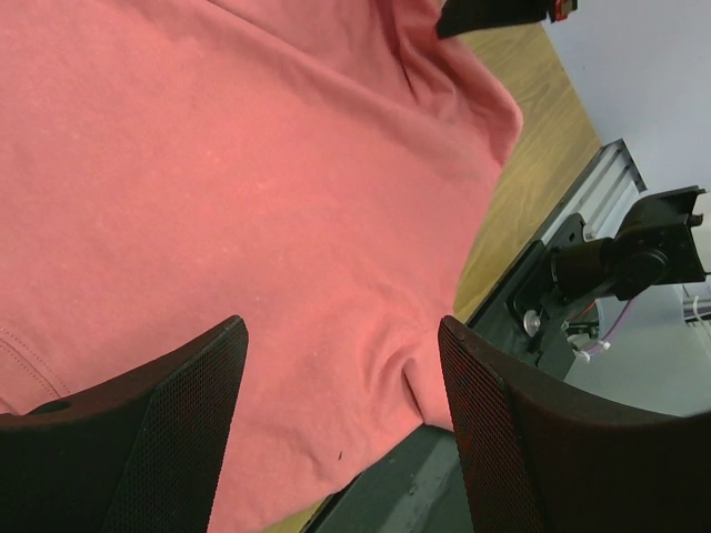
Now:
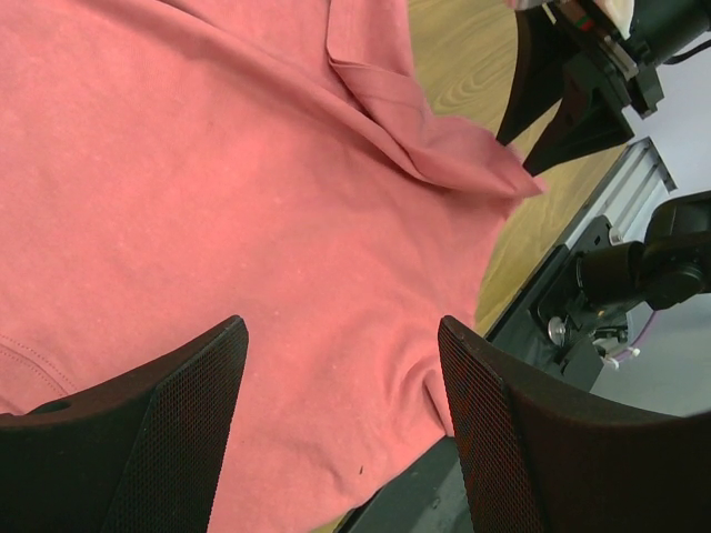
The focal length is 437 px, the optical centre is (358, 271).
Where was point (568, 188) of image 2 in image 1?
[545, 185]
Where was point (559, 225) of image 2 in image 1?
[535, 222]
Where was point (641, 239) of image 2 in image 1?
[613, 236]
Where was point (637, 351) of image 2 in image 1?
[607, 344]
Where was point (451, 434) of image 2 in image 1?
[429, 423]
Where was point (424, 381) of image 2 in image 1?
[404, 369]
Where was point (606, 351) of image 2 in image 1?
[578, 347]
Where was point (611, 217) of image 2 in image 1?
[585, 215]
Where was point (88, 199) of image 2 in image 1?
[65, 177]
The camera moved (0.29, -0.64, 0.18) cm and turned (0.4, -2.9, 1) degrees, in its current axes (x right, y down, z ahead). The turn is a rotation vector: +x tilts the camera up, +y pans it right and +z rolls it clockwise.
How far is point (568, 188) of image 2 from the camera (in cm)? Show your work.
In image 1: (545, 185)
Lens distortion: small
With the camera's turn undone = (545, 185) rotated by (-0.4, 2.9, -1) degrees = (570, 183)
Disparity in y = 183 - 188 = -5 px, too small to triangulate
Depth by eye ~ 51.1 cm
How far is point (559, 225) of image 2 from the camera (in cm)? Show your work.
In image 1: (535, 222)
Lens distortion: small
With the camera's turn undone = (535, 222) rotated by (-0.4, 2.9, -1) degrees = (560, 221)
Disparity in y = 221 - 225 = -4 px, too small to triangulate
Depth by eye ~ 48.6 cm
